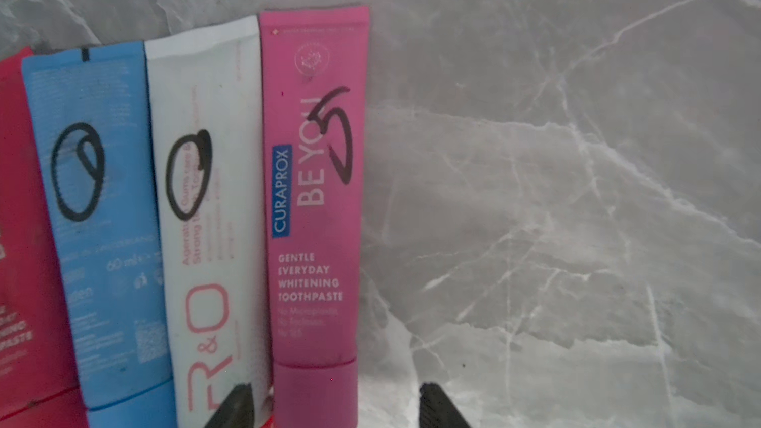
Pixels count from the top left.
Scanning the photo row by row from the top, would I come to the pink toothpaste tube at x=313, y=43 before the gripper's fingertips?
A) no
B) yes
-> B
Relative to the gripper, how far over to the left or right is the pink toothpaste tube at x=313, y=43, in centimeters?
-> Left 1.2 centimetres.
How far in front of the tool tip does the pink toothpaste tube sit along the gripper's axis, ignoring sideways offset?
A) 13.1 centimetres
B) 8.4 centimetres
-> B
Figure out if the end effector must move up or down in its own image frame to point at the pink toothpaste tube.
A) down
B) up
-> B
